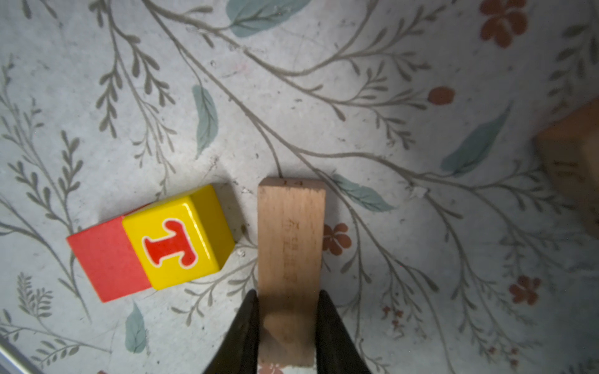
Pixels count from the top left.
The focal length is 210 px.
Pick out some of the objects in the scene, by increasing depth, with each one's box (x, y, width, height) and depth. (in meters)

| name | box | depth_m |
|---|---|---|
| yellow letter block | [122, 185, 113, 105] | 0.076 |
| red block | [67, 215, 84, 87] | 0.084 |

